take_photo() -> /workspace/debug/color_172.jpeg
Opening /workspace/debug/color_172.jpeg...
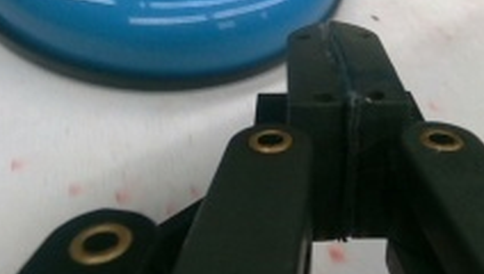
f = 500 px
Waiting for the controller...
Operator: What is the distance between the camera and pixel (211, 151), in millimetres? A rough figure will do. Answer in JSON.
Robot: {"value_mm": 147}
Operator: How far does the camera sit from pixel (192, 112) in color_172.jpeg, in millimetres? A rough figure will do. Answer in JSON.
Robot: {"value_mm": 154}
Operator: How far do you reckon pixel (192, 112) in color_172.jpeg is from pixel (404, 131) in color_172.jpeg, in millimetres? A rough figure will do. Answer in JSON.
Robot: {"value_mm": 89}
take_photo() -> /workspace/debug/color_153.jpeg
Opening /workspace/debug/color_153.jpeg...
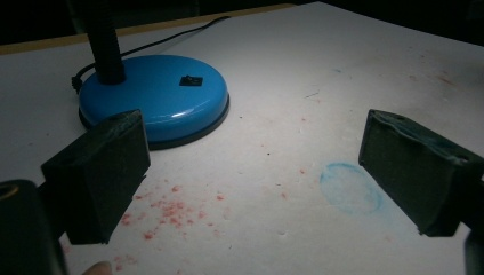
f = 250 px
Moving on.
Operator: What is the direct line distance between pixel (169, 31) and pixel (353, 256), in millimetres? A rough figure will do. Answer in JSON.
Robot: {"value_mm": 414}
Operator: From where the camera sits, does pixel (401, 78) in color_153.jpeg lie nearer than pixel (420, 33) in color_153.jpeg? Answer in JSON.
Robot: {"value": true}
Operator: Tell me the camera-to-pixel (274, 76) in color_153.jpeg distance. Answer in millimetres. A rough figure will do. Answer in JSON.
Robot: {"value_mm": 318}
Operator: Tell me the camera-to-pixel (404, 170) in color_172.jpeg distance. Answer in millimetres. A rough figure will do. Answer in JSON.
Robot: {"value_mm": 70}
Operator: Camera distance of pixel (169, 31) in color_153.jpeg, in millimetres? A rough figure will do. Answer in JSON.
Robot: {"value_mm": 418}
